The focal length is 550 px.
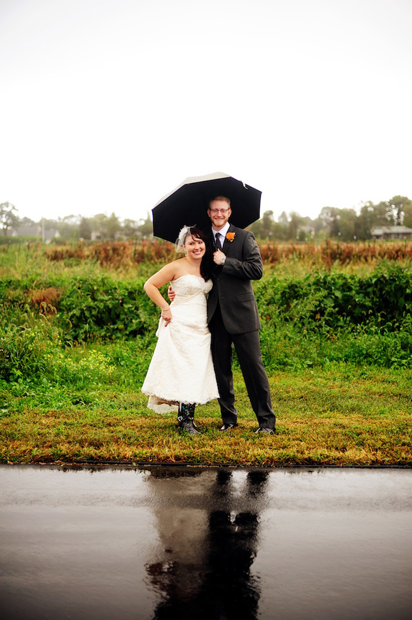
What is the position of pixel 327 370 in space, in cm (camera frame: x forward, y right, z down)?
(847, 185, 93)

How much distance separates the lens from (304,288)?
33.6 ft

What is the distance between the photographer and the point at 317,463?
4.86 metres

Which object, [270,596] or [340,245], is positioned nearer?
[270,596]

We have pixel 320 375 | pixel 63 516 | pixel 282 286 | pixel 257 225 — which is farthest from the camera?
pixel 257 225

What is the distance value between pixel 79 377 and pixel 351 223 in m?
18.1

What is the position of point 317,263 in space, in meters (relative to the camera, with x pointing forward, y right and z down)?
(14.78, 2.98, -1.25)

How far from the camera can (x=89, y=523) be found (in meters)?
3.68

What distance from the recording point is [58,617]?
2.65 metres

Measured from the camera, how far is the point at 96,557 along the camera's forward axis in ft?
10.5

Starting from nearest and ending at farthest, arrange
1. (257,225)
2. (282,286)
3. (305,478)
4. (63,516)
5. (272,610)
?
(272,610) → (63,516) → (305,478) → (282,286) → (257,225)

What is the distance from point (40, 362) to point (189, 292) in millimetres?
3235

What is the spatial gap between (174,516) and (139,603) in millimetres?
1020

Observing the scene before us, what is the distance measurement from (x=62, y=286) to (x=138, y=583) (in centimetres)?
852

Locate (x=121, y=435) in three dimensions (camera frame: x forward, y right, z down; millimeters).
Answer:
(5469, -831, 1241)

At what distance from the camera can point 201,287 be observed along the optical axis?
221 inches

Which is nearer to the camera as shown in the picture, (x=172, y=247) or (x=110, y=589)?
(x=110, y=589)

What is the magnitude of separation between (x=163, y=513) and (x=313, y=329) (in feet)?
21.3

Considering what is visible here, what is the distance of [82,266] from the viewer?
14570 mm

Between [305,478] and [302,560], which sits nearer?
[302,560]

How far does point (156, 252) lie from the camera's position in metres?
16.5

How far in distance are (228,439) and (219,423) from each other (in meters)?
0.67

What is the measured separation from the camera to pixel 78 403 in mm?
6723
